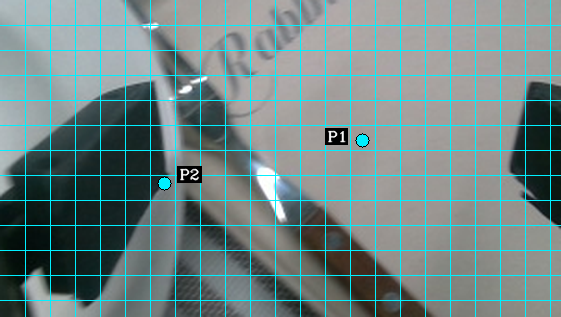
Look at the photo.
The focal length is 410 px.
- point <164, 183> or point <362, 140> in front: Point <164, 183>
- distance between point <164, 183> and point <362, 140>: 7.8 cm
